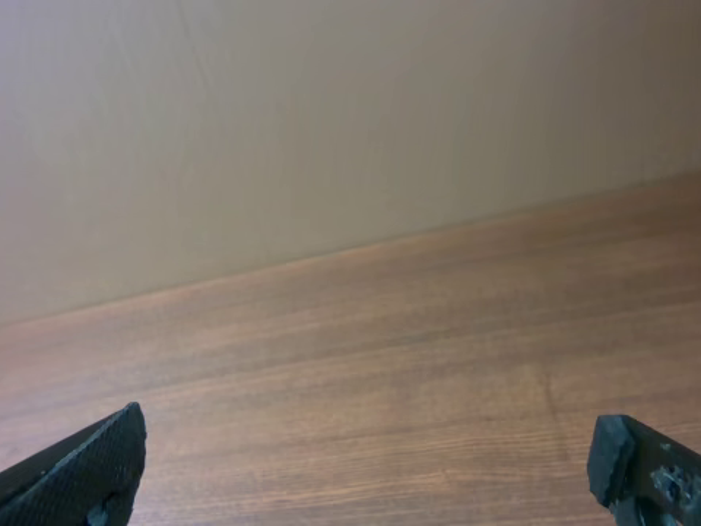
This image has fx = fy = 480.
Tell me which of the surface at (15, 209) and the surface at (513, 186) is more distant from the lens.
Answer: the surface at (15, 209)
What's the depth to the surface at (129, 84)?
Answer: roughly 0.577 metres
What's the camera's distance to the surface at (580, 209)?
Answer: roughly 0.550 metres
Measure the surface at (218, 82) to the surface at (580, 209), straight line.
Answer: roughly 0.455 metres
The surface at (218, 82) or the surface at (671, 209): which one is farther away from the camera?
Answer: the surface at (218, 82)
